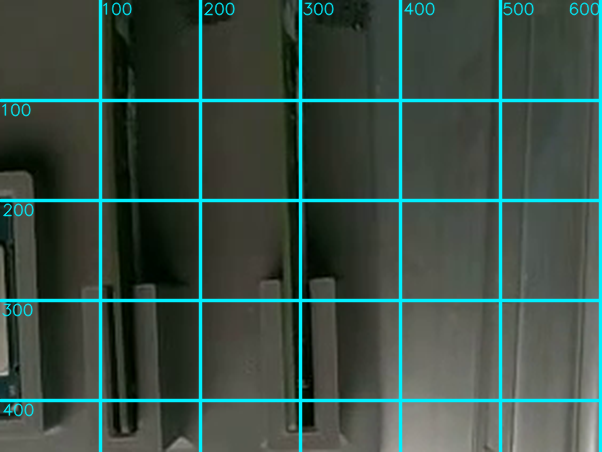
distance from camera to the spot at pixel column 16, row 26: 198 millimeters
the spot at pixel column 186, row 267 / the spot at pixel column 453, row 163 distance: 67 millimeters
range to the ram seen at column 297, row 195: 177 millimeters
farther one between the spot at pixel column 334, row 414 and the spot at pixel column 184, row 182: the spot at pixel column 184, row 182
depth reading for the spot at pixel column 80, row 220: 194 millimeters
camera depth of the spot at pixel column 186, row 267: 193 millimeters
